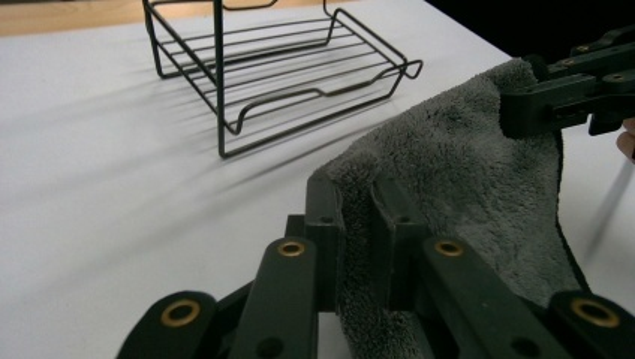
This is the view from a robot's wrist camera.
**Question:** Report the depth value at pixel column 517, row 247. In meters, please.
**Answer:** 0.168 metres

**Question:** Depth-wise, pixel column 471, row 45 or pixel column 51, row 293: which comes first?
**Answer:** pixel column 51, row 293

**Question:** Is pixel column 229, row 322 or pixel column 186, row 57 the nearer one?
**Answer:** pixel column 229, row 322

